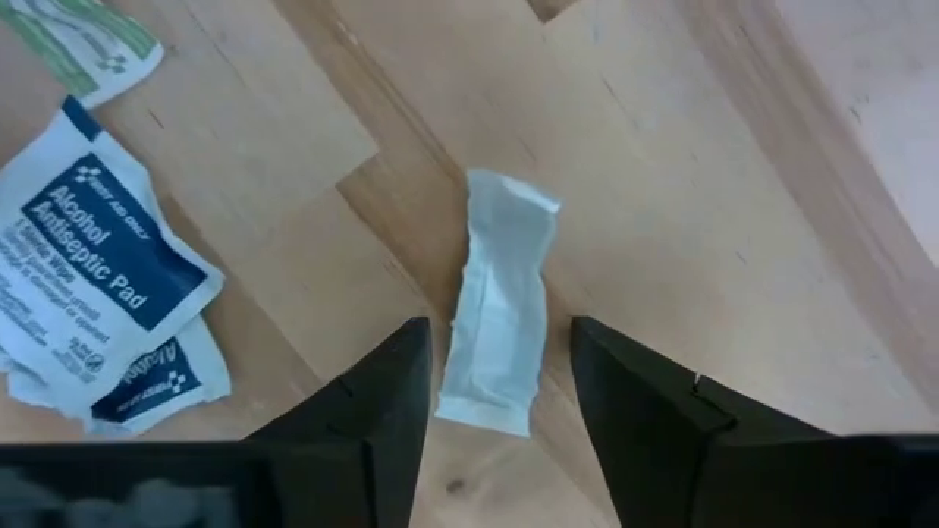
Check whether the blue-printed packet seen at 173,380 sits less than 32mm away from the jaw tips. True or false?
false
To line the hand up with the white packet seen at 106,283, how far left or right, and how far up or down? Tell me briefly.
The move is 88mm left and 16mm up.
